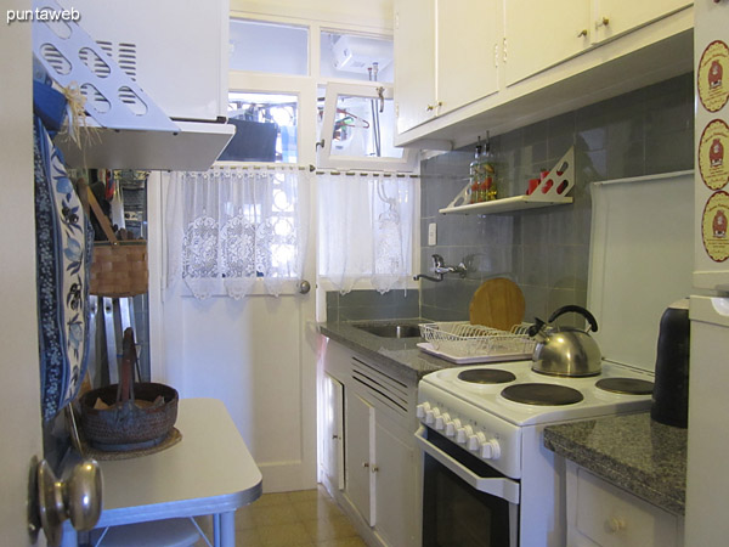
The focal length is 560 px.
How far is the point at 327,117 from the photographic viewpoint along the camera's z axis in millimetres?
3012

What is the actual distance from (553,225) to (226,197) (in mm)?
1666

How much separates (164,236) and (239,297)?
0.49 m

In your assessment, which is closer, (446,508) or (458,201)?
(446,508)

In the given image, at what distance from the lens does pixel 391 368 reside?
2090 millimetres

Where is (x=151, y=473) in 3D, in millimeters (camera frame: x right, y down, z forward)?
(-481, 451, 1259)

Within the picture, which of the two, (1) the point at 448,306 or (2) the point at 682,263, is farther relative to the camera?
(1) the point at 448,306

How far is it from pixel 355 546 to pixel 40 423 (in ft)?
7.48

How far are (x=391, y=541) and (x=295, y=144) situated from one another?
2062 mm

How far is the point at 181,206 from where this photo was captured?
112 inches

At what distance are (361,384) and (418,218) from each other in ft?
3.80

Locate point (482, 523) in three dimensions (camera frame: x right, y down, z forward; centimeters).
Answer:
(32, 67, 150)

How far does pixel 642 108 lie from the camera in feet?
5.86

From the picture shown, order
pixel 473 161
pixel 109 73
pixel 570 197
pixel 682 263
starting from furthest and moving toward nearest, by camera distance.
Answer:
pixel 473 161, pixel 570 197, pixel 682 263, pixel 109 73

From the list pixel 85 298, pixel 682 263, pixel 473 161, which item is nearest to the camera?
pixel 85 298

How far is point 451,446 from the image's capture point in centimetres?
165

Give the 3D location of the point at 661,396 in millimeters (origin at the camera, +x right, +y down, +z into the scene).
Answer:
(703, 292, 1319)

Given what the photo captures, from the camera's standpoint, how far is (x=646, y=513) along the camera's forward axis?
1064mm

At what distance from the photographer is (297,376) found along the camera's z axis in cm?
318

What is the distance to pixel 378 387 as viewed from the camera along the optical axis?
2275 millimetres

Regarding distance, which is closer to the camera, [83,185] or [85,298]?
[85,298]

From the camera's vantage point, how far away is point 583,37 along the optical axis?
1.52 metres

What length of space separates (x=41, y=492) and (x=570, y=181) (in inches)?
76.7
